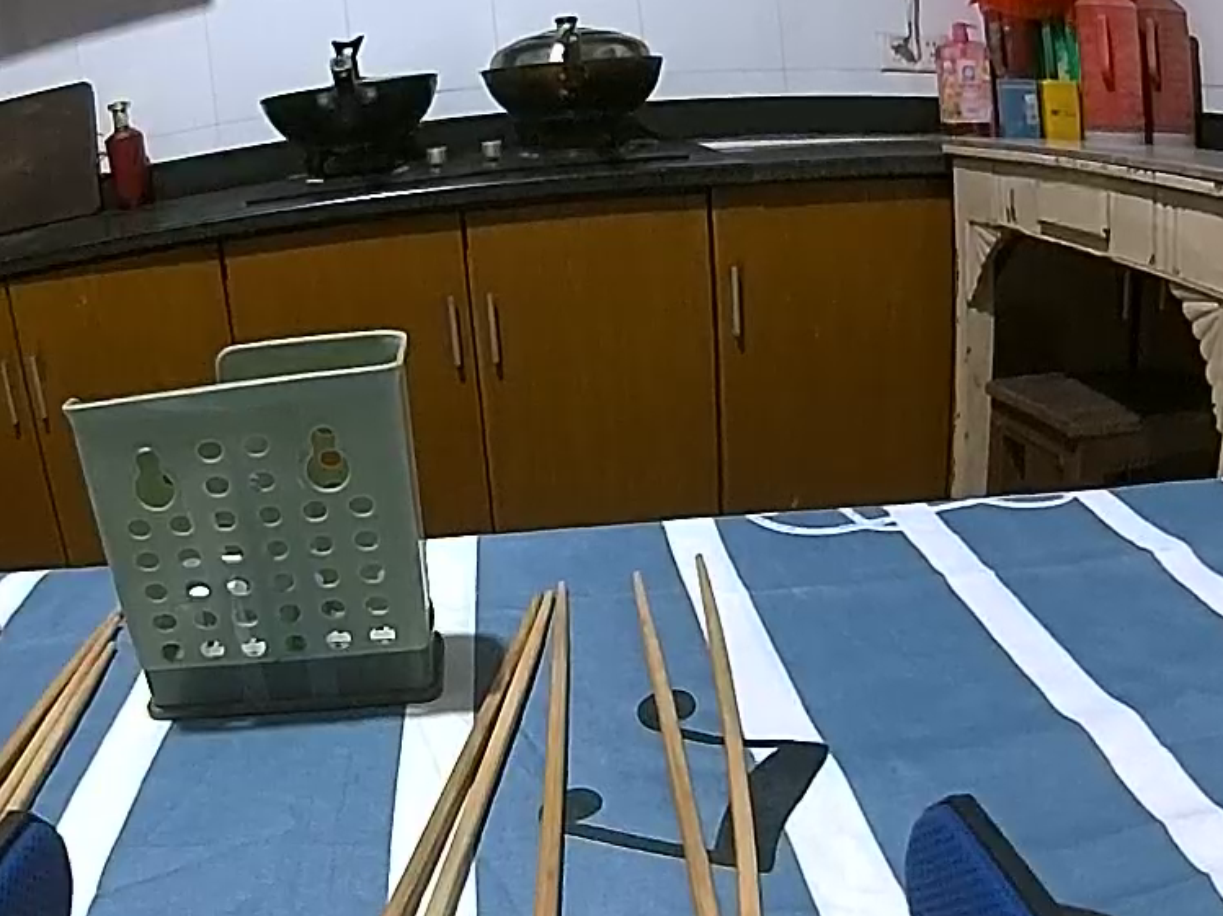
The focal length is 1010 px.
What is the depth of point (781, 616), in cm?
45.1
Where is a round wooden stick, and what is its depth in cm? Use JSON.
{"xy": [497, 750], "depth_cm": 36.7}
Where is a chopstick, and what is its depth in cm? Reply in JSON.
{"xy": [678, 779], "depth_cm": 34.2}
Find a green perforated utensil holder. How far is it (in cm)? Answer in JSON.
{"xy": [252, 500], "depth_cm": 37.7}
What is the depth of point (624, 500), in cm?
165.3
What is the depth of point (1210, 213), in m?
0.76
